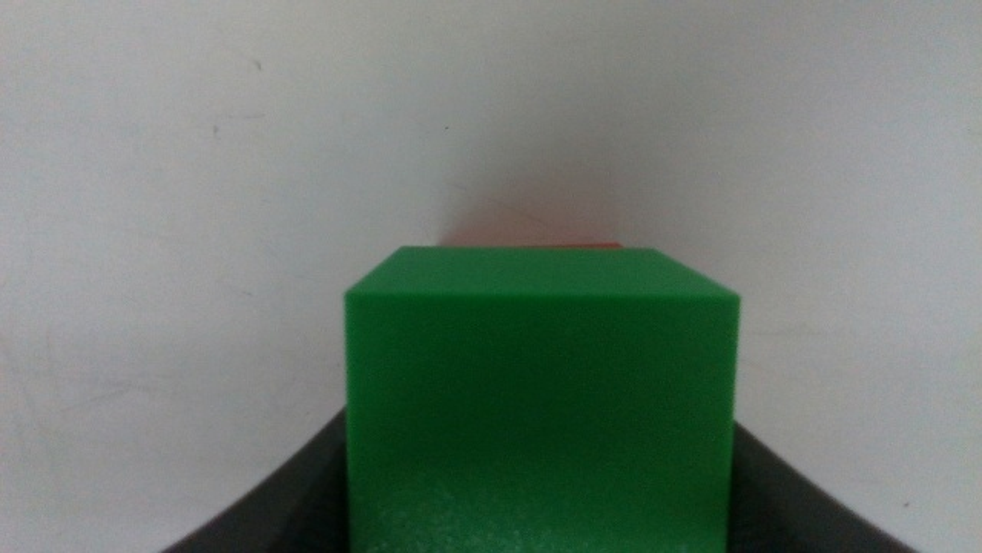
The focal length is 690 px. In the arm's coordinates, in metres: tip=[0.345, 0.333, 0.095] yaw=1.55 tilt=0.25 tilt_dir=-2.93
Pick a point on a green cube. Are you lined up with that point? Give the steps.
Green cube: at (543, 358)
Going straight down, the gripper lands at: (530, 460)
Gap right in the image: about 0.002 m
Gap up in the image: about 0.023 m
Image right, in the arm's axes = (cos(yaw), sin(yaw)) = (cos(1.55), sin(1.55)) = (0.021, 1.000)
Image up, in the arm's axes = (-sin(yaw), cos(yaw)) = (-1.000, 0.021)
Move = gap right * image right + gap up * image up = 0.002 * (0.021, 1.000) + 0.023 * (-1.000, 0.021) = (-0.023, 0.002) m
Target = tip + move = (0.345, 0.333) + (-0.023, 0.002) = (0.322, 0.335) m
Distance to move = sqrt((-0.023)^2 + 0.002^2) = 0.023 m
Lined up (within 0.02 m)? 0.023 >= 0.02, so no
